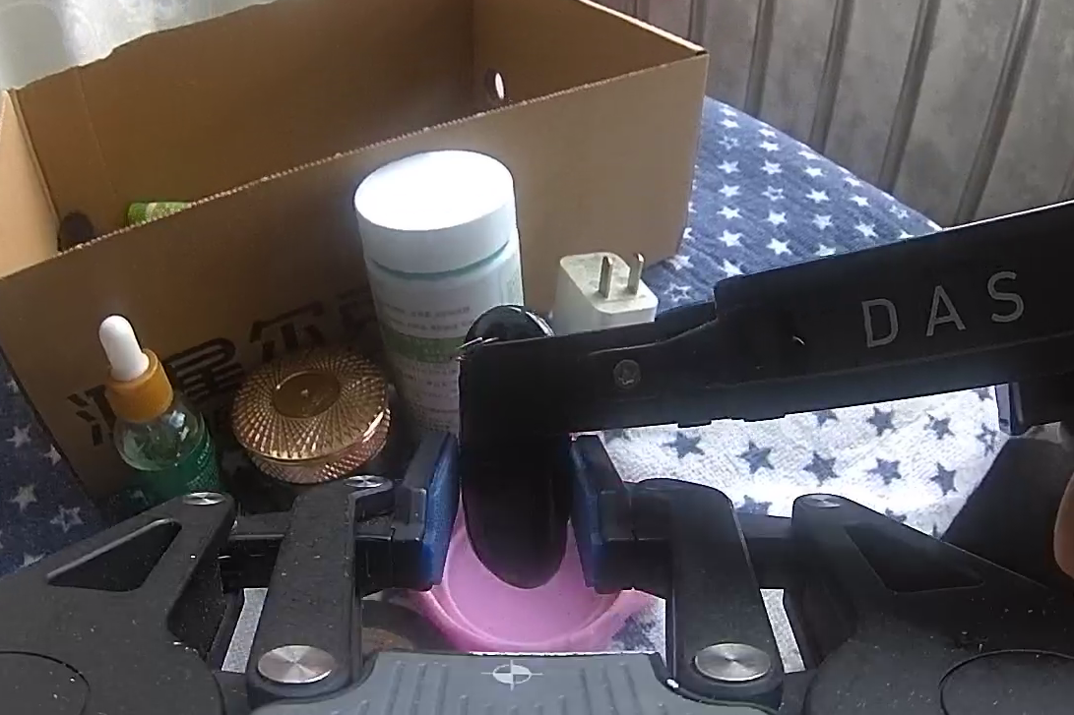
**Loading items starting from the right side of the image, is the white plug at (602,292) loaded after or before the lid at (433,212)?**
Before

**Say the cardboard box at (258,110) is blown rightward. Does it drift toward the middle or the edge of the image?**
The middle

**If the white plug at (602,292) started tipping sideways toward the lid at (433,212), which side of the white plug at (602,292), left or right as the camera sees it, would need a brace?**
Left

